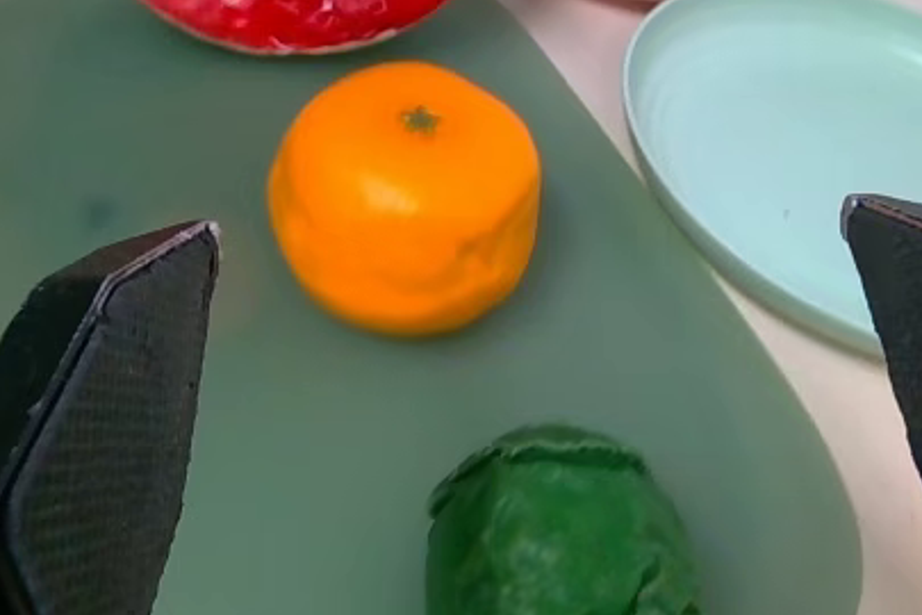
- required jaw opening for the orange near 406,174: 7 cm
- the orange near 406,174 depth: 21 cm
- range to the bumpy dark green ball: 16 cm
